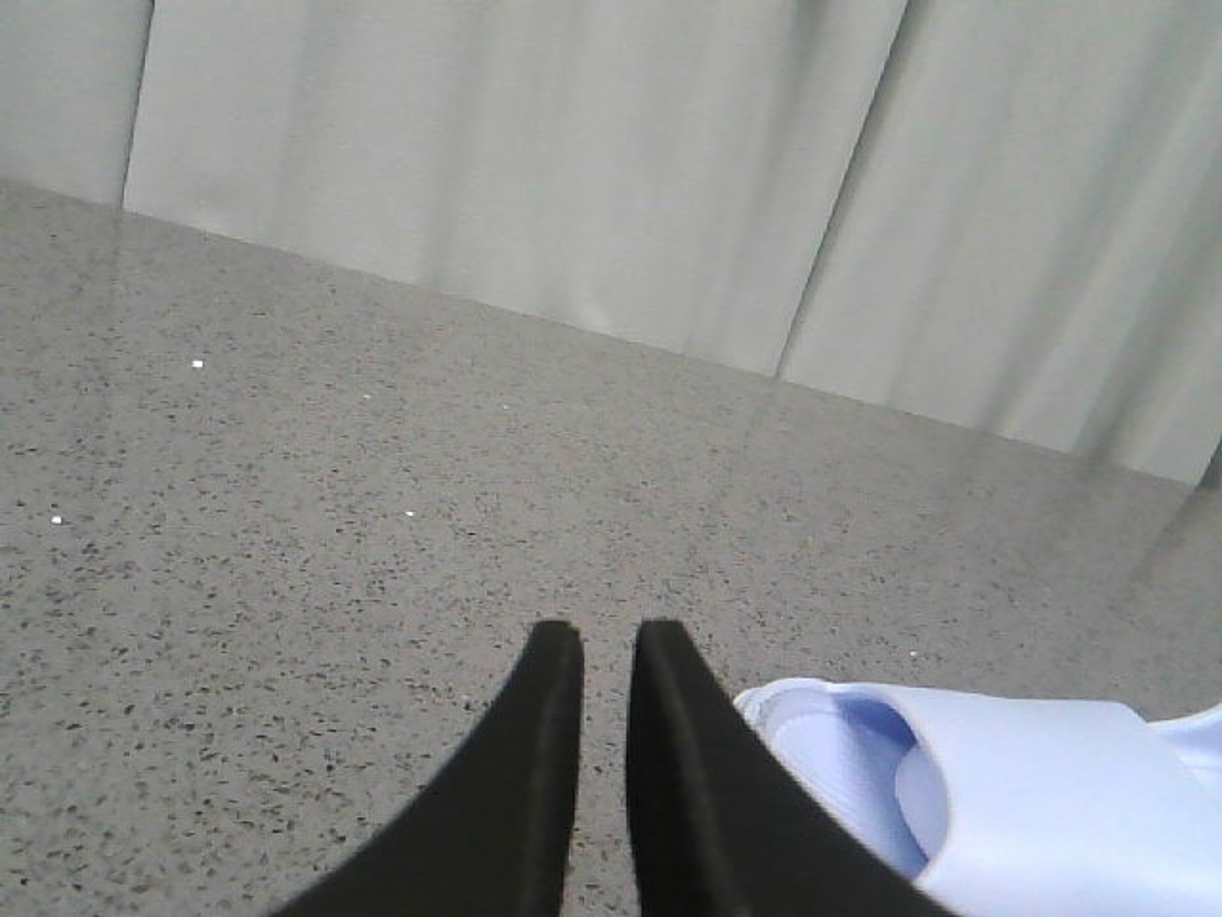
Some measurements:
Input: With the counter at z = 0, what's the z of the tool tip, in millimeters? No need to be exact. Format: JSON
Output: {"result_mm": 119}
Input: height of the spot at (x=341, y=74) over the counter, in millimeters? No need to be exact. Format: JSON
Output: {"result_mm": 115}
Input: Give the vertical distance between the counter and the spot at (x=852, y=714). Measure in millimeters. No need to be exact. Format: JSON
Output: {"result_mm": 32}
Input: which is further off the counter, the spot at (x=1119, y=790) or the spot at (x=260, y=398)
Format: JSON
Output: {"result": "spot at (x=1119, y=790)"}
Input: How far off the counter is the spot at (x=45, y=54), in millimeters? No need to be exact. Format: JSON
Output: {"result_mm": 79}
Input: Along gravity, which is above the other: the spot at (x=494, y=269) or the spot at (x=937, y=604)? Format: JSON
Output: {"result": "spot at (x=494, y=269)"}
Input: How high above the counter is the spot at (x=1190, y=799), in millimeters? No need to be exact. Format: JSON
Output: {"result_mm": 59}
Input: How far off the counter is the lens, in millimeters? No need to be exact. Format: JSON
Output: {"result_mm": 192}
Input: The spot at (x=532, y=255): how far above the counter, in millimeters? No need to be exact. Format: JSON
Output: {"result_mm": 43}
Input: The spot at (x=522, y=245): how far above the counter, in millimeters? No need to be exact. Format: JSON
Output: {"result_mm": 47}
